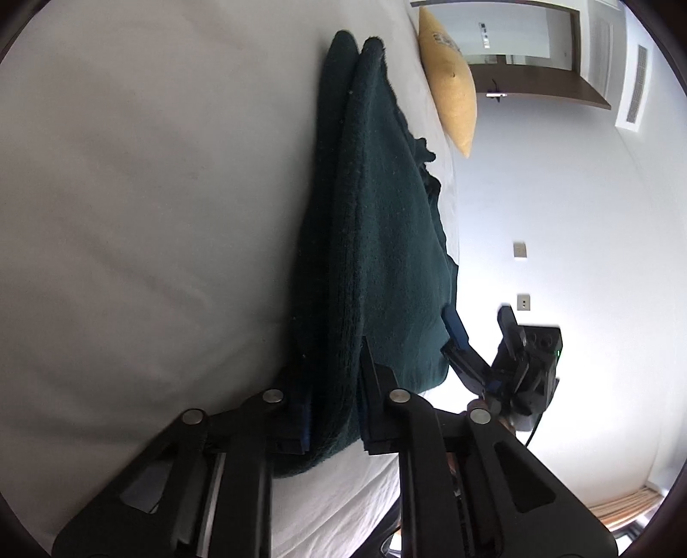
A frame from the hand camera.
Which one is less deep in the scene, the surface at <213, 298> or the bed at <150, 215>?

bed at <150, 215>

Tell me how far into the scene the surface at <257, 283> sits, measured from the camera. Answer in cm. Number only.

9.5

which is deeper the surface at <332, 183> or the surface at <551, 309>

surface at <551, 309>

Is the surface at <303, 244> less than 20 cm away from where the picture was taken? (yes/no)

yes

